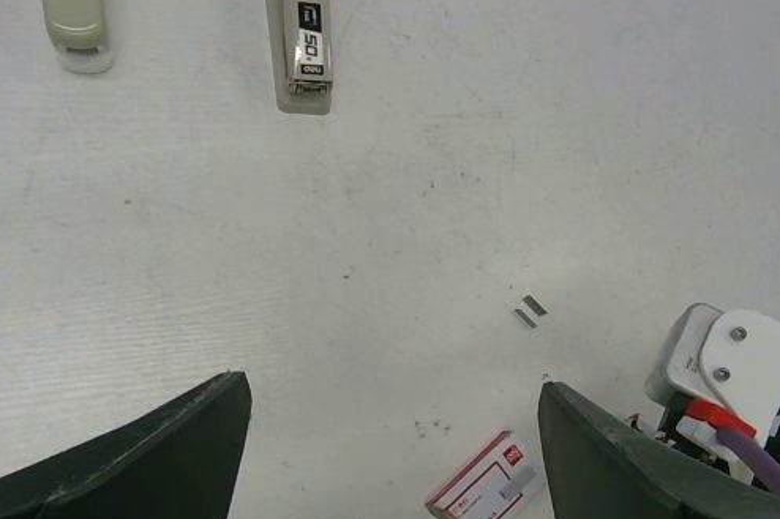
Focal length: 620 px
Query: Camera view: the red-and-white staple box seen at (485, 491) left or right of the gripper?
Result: Right
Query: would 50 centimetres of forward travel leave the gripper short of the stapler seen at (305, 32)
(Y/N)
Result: N
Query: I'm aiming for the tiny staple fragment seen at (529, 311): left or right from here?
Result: Right
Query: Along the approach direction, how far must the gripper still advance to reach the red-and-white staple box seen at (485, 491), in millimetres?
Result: Approximately 70 millimetres
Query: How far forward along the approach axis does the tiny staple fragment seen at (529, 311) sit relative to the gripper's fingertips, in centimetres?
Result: Approximately 18.0 centimetres
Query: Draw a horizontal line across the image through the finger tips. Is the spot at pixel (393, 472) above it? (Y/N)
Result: N
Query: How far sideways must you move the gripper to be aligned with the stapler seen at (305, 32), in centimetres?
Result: Left: 5.9 centimetres
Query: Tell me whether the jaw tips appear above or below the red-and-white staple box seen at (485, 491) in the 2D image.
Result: Above
